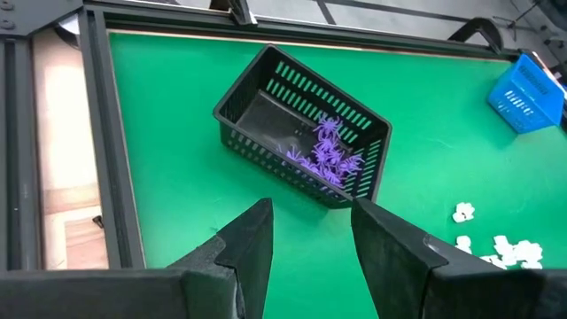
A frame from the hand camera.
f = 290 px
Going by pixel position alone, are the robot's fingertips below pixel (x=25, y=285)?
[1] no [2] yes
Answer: [1] no
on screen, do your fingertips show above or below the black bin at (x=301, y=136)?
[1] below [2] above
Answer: [1] below
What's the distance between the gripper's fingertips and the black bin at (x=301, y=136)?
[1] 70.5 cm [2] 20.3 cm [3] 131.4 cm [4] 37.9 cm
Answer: [2] 20.3 cm
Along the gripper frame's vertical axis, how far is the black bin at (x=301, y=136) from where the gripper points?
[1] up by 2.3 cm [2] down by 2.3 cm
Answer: [2] down by 2.3 cm
